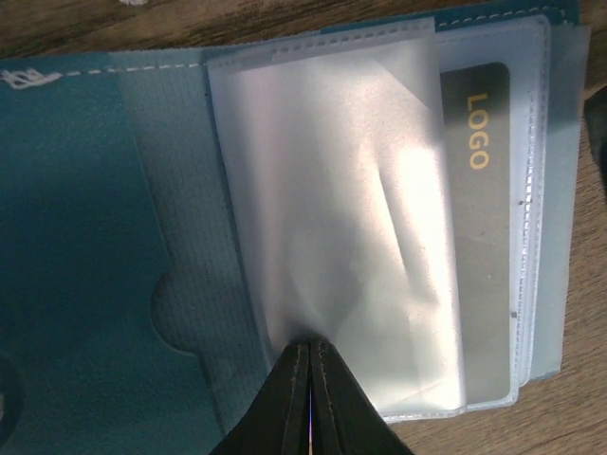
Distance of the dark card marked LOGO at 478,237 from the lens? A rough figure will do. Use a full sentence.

The z-distance from the camera to the dark card marked LOGO at 478,237 is 8 cm.

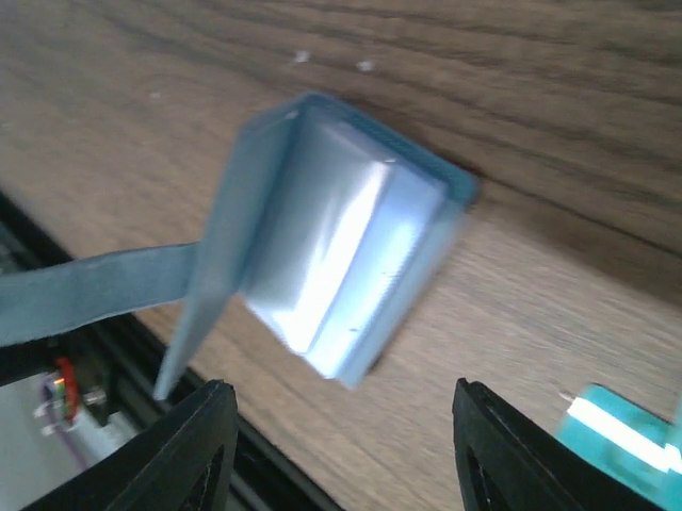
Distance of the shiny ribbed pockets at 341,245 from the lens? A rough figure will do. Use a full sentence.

The z-distance from the camera to the shiny ribbed pockets at 341,245 is 16 cm.

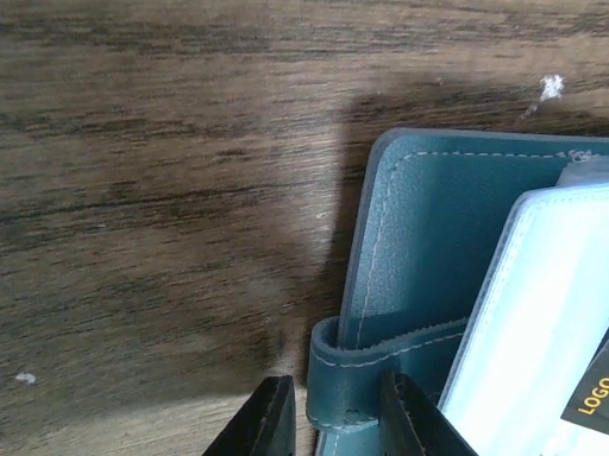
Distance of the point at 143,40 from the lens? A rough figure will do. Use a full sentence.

The z-distance from the camera to the point at 143,40 is 7 cm.

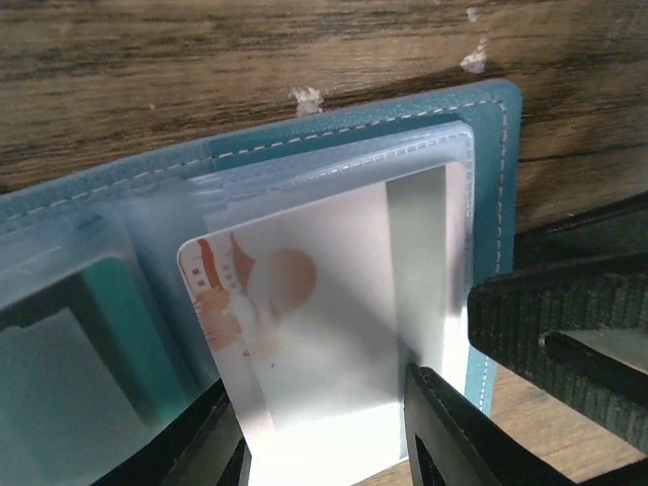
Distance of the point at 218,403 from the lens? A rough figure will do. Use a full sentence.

The z-distance from the camera to the point at 218,403 is 7 cm.

